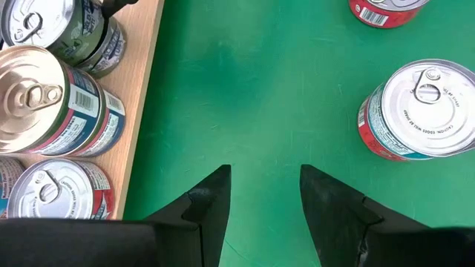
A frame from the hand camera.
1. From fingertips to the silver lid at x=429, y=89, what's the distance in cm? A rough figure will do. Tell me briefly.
That's about 19 centimetres.
